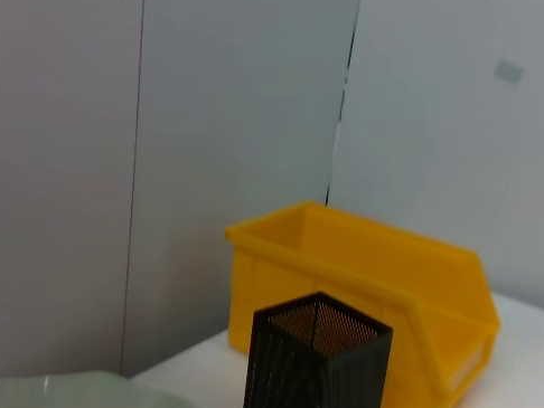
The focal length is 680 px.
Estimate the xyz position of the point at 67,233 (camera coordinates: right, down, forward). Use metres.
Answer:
(-0.163, 0.023, 0.540)

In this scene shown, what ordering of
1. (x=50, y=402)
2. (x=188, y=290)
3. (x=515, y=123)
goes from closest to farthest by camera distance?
1. (x=50, y=402)
2. (x=188, y=290)
3. (x=515, y=123)

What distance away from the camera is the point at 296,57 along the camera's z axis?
30.78 inches

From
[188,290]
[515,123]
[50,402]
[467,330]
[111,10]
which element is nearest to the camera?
[50,402]

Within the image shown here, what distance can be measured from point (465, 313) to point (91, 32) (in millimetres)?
402

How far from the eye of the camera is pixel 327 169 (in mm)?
931

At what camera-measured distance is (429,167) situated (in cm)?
88.7

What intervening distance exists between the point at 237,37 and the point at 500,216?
408mm

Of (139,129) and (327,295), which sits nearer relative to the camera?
(327,295)

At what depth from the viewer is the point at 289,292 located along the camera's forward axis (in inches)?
22.74

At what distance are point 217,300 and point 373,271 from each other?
0.190 meters

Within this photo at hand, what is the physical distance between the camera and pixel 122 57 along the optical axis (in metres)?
0.545

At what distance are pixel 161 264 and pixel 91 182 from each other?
0.138 metres

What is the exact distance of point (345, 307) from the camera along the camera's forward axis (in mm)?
503

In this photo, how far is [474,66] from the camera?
833 millimetres

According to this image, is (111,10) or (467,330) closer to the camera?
(111,10)

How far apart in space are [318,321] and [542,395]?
0.249 metres

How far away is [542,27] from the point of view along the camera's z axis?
788 millimetres

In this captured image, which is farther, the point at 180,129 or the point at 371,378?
the point at 180,129

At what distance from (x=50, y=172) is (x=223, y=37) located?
0.229m

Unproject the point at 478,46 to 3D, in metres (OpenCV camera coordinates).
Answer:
(0.245, -0.188, 0.825)

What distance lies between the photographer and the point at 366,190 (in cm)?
93.7

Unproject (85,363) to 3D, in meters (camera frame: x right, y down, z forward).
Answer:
(-0.164, 0.141, 0.596)
